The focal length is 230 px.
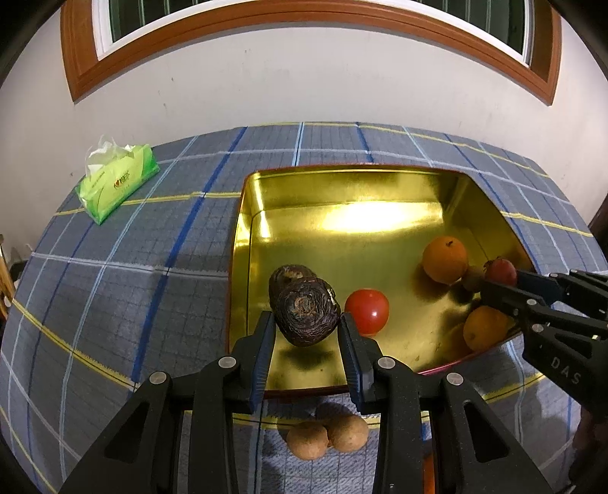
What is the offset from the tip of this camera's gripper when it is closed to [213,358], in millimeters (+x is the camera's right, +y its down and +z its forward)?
(-65, 37, 15)

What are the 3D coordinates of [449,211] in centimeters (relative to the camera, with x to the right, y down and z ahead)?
(16.9, -5.3, 23.5)

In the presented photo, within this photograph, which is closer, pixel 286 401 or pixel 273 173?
pixel 286 401

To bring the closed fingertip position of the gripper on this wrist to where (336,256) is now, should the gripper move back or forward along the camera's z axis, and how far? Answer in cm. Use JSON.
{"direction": "forward", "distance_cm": 6.8}

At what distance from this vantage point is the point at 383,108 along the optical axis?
0.462 meters

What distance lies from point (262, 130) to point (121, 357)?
15.56 inches

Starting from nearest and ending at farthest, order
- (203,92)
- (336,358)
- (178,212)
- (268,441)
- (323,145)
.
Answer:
1. (268,441)
2. (336,358)
3. (178,212)
4. (323,145)
5. (203,92)

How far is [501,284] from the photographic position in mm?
115

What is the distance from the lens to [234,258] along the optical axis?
5.51 inches

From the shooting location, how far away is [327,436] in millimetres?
102

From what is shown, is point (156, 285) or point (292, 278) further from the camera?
point (156, 285)

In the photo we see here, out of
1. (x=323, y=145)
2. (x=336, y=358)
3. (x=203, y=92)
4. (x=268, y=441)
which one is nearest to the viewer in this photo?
(x=268, y=441)

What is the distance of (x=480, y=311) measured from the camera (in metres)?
0.132

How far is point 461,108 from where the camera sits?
0.430 m

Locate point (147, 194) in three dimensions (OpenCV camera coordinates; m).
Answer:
(-0.228, -0.089, 0.273)

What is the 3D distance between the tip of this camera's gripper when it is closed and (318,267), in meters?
0.068

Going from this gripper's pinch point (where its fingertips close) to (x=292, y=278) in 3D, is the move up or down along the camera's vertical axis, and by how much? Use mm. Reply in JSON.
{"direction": "up", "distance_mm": 21}

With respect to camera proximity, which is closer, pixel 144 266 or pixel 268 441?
pixel 268 441

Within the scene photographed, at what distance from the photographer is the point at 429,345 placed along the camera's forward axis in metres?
0.147

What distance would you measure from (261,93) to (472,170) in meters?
0.466

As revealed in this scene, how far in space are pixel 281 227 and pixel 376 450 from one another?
20.0 cm

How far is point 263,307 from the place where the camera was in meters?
0.170

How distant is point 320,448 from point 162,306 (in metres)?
0.162

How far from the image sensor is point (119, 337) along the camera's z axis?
148 mm

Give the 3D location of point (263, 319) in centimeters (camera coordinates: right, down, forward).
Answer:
(-2.0, 3.0, 10.8)

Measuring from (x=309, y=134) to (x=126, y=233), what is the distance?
316 millimetres

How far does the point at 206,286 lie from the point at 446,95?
66.4 centimetres
